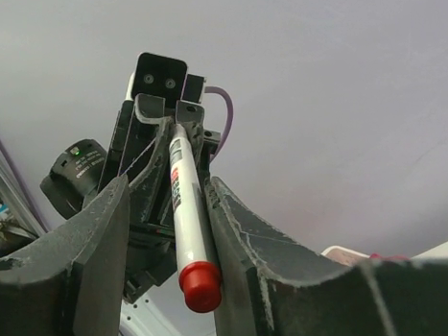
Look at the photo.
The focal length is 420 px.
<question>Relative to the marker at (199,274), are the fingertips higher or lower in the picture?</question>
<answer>higher</answer>
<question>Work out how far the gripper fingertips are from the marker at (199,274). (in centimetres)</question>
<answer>5 centimetres</answer>
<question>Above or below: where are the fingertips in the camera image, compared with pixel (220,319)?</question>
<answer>above</answer>
